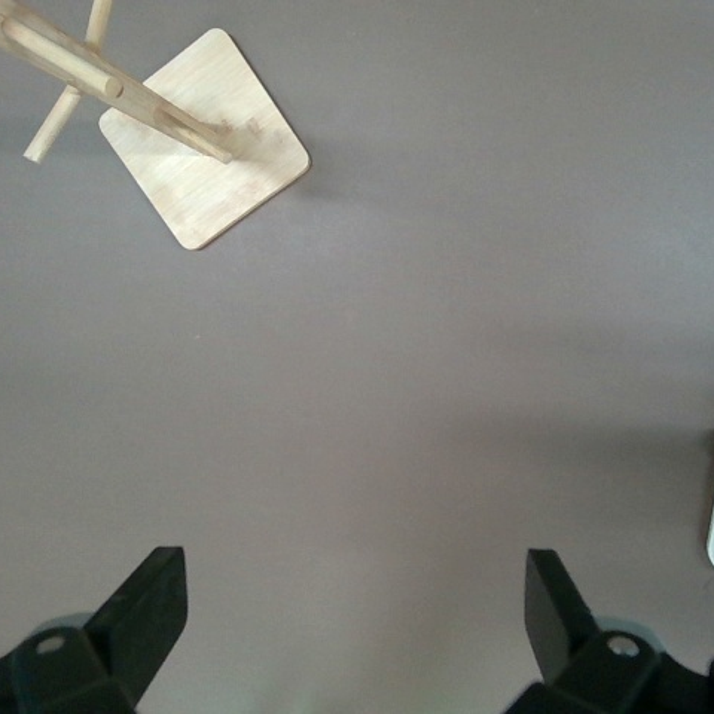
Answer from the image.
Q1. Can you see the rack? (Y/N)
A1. Y

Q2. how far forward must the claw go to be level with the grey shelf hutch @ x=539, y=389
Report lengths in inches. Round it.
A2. Grey shelf hutch not visible

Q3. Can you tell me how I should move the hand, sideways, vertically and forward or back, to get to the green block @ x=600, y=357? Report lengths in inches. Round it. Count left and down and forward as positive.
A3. Not visible

